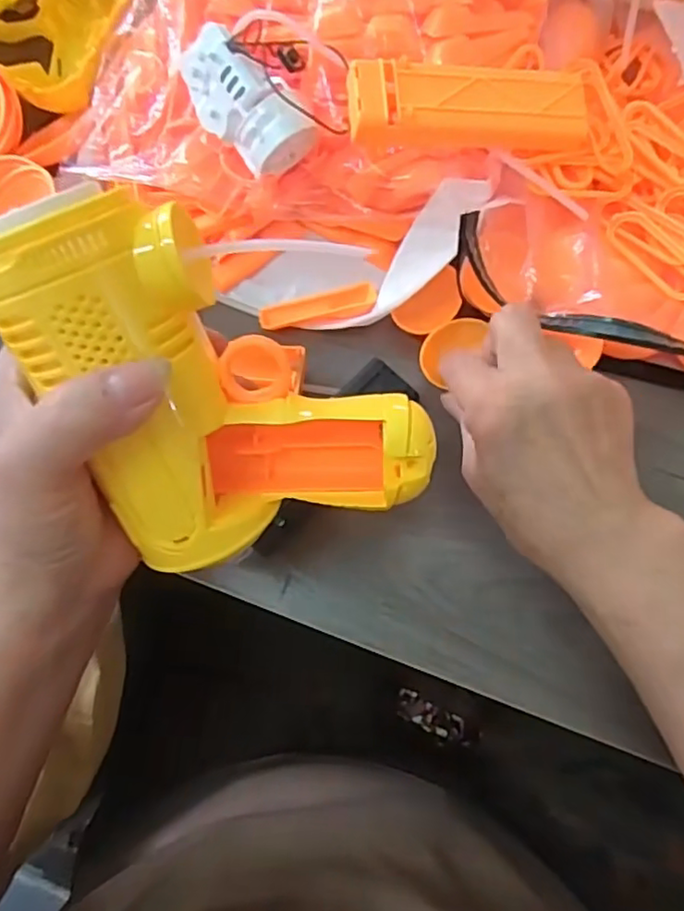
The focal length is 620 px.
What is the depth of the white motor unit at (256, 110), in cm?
30.1
